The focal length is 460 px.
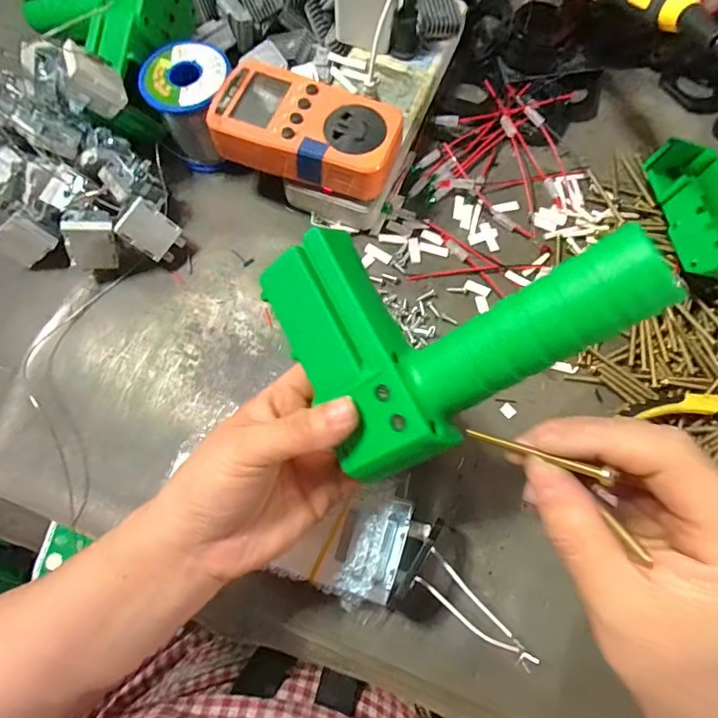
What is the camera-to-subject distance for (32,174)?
1.084 ft

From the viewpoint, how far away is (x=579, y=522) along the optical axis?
0.158 metres

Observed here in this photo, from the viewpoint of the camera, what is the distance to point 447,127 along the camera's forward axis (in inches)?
15.21

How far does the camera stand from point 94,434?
314 millimetres

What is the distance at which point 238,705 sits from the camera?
10.24 inches

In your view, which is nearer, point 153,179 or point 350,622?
point 350,622

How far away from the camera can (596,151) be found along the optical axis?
0.383 m

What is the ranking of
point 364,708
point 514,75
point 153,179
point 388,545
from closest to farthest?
1. point 388,545
2. point 364,708
3. point 153,179
4. point 514,75

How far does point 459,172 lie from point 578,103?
122 mm

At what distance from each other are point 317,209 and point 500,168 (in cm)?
15.7

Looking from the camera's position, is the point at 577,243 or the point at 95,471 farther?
the point at 577,243

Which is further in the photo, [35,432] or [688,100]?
[688,100]

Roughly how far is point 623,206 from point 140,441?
39.9 centimetres

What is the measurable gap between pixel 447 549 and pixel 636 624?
146mm

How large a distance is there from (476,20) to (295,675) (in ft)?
1.794

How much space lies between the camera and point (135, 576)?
20.7 centimetres

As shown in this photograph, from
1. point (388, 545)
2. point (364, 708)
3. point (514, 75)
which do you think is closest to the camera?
point (388, 545)

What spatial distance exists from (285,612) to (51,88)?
38.3 cm

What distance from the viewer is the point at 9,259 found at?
0.347 meters

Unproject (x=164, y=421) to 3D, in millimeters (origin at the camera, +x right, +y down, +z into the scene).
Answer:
(-133, 43, 317)

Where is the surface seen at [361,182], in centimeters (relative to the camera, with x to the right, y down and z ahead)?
(0.2, -11.9, 31.1)

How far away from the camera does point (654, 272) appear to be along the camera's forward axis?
0.498 ft

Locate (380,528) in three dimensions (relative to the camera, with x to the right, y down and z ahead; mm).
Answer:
(12, 98, 267)
